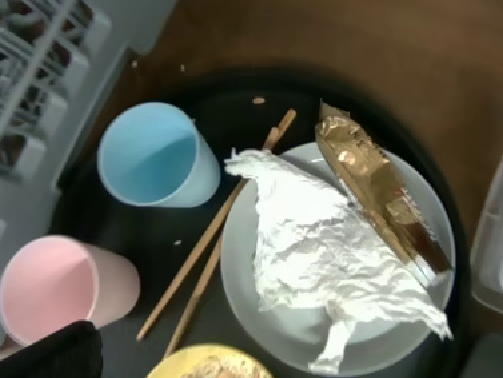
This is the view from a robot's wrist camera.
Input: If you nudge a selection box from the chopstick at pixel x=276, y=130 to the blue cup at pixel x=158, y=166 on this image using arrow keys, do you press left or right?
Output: left
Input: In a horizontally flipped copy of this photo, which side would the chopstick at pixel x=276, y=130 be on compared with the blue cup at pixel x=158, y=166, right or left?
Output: left
